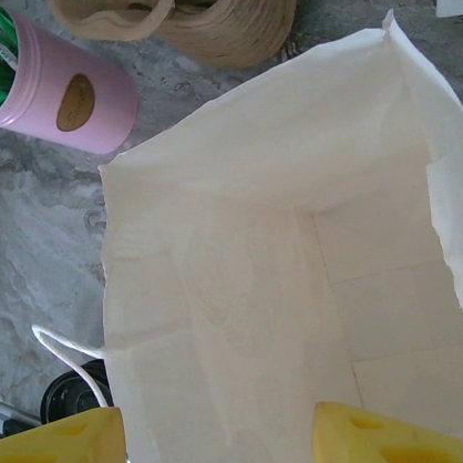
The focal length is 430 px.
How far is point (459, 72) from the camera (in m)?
0.34
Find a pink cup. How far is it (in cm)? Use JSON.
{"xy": [71, 98], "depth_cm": 41.5}
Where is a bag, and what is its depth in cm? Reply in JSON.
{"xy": [309, 249], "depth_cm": 37.3}
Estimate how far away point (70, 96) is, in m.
0.41
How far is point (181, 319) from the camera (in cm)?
20.4
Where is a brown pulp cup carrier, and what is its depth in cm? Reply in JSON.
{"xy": [224, 31], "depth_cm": 31.4}
